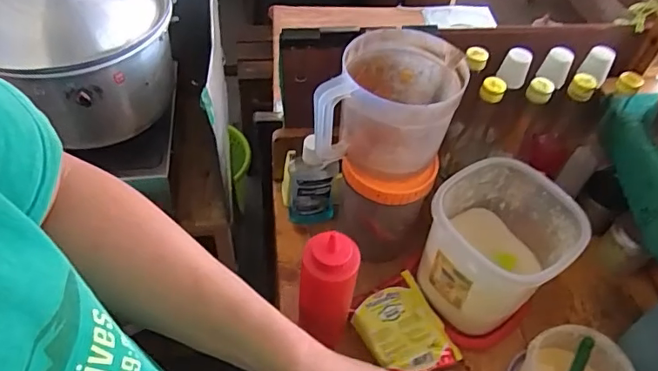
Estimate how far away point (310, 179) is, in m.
0.726
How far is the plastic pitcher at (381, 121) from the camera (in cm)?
62.8
